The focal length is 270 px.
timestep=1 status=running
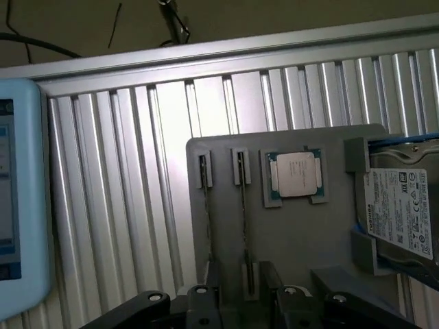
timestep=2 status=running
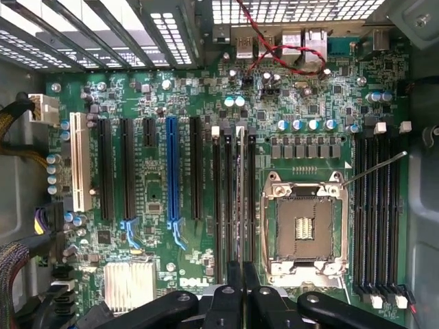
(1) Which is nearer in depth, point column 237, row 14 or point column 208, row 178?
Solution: Looking at point column 237, row 14 and point column 208, row 178, the camera sits closer to point column 237, row 14.
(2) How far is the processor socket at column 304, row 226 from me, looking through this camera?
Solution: Measured from the camera, the processor socket at column 304, row 226 is 24.2 cm away.
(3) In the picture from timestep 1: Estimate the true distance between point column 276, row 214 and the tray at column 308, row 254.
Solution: The straight-line distance between point column 276, row 214 and the tray at column 308, row 254 is 5.2 cm.
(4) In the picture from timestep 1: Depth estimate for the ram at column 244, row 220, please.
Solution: The distance from the camera to the ram at column 244, row 220 is 27.2 cm.
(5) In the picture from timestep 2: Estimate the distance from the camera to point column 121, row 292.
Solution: The depth at point column 121, row 292 is 24.1 cm.
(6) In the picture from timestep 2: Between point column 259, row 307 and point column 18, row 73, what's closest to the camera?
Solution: Looking at point column 259, row 307 and point column 18, row 73, the camera sits closer to point column 259, row 307.
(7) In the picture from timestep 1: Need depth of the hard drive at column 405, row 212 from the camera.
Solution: The camera's distance to the hard drive at column 405, row 212 comes out to 20.2 cm.
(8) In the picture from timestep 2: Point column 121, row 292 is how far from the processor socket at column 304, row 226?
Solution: The processor socket at column 304, row 226 and point column 121, row 292 are 17.5 cm apart.
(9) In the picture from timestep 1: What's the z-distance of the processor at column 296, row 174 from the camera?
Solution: Measured from the camera, the processor at column 296, row 174 is 26.2 cm away.
